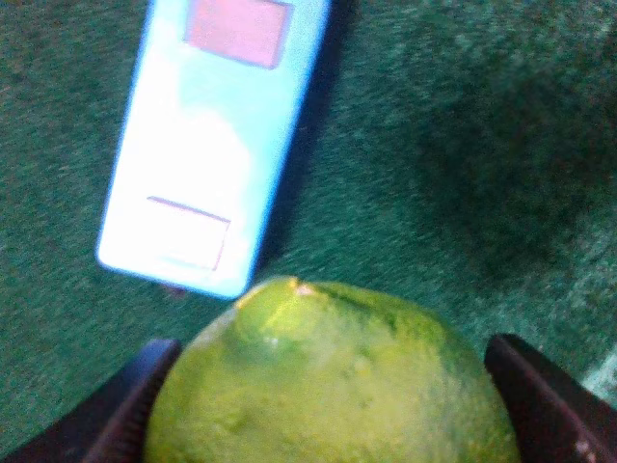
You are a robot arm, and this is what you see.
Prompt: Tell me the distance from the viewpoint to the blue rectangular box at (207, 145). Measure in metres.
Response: approx. 0.20 metres

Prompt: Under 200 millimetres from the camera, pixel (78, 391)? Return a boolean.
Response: false

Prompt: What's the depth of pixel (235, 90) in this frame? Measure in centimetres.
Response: approx. 19 centimetres

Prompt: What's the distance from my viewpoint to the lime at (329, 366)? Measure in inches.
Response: approx. 3 inches

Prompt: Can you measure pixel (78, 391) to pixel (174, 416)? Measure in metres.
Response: approx. 0.19 metres

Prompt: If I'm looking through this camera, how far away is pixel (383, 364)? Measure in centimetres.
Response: approx. 8 centimetres

